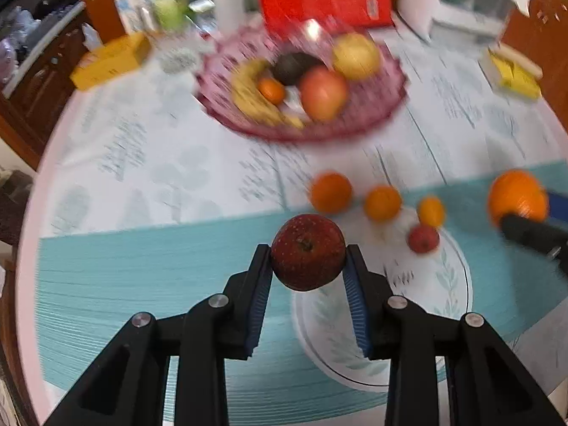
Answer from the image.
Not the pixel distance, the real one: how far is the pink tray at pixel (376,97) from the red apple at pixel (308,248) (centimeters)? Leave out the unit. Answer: 27.4
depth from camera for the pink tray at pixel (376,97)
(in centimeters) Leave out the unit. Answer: 31.8
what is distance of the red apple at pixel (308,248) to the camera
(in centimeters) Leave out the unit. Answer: 10.4
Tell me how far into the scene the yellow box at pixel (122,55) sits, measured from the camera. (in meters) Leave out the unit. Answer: 0.381
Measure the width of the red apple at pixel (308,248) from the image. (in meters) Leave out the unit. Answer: 0.032
